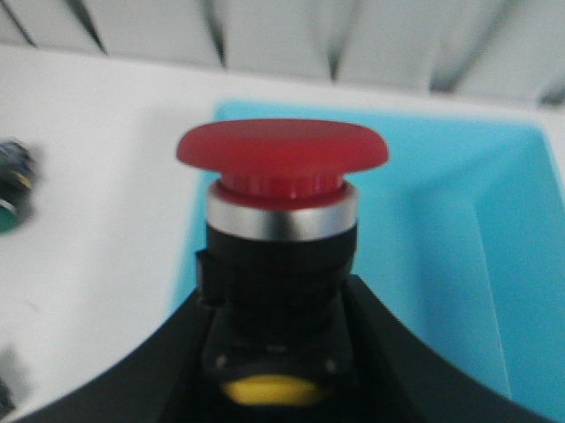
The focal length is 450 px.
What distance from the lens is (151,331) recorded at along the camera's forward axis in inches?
13.42

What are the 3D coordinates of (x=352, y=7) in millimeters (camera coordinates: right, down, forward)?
(63, -182, 398)

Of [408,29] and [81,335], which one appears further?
[408,29]

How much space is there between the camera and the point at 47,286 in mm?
351

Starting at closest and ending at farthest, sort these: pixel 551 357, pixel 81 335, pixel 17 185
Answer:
pixel 551 357, pixel 81 335, pixel 17 185

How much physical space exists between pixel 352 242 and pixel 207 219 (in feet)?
0.090

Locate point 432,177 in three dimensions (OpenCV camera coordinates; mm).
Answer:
(127, -29, 383)

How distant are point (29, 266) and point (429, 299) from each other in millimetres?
316

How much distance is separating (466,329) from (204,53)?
1.142 ft

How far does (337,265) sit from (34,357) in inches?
12.67

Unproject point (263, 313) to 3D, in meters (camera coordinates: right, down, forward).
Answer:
(-0.003, 0.018, 0.080)

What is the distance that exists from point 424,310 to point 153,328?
208 millimetres

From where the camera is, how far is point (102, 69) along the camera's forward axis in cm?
46.0

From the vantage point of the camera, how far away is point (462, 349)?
340 millimetres

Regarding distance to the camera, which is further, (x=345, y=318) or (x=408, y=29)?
(x=408, y=29)

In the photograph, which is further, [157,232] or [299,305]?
[157,232]

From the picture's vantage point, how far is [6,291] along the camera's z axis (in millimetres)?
347

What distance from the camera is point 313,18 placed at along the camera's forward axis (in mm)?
402

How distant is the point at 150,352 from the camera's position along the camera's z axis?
0.075 meters

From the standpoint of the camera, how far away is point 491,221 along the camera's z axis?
37.0 cm

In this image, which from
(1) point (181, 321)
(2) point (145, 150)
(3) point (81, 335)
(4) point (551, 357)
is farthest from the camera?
(2) point (145, 150)

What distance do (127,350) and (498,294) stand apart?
28.4 centimetres

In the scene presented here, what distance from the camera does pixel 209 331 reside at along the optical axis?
86 mm
